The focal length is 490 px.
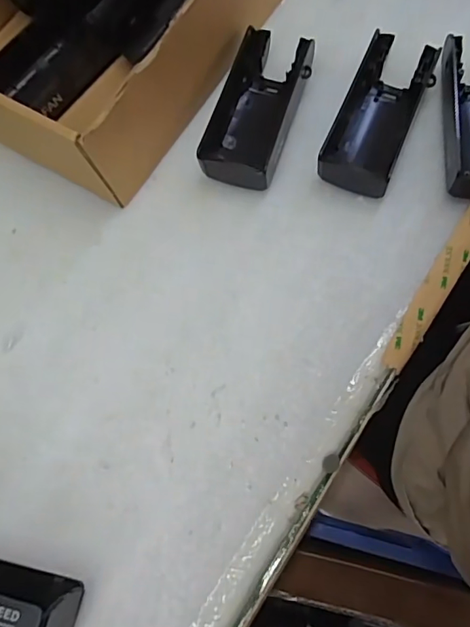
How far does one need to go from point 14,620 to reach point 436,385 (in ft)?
1.211

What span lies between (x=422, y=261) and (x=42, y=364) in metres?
0.231

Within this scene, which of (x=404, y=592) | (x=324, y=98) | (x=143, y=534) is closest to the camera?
(x=143, y=534)

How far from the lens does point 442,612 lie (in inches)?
19.86

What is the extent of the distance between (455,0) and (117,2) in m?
0.235

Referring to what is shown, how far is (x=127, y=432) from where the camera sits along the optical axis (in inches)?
10.95

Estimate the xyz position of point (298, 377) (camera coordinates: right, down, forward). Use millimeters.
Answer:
(37, 36, 272)

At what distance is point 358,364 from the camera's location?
0.885 feet

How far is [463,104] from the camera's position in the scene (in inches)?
12.01

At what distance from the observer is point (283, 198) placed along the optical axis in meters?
0.305

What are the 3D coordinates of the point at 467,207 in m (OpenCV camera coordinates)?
(0.142, -0.064, 0.286)

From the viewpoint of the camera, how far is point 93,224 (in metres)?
0.318

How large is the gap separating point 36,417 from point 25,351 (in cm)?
4.0

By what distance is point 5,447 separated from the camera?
28.7 cm

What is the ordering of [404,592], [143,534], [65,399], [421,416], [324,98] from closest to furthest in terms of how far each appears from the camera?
[143,534] → [65,399] → [324,98] → [421,416] → [404,592]

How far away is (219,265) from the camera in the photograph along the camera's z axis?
29.6 cm

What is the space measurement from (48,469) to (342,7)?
14.17 inches

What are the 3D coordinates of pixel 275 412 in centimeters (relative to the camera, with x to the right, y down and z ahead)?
(2.3, 5.5, 26.9)

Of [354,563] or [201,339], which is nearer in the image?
[201,339]

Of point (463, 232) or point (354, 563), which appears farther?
point (354, 563)

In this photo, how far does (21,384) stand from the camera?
296 millimetres

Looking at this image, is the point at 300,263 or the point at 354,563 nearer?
the point at 300,263

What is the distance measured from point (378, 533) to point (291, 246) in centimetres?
47.2
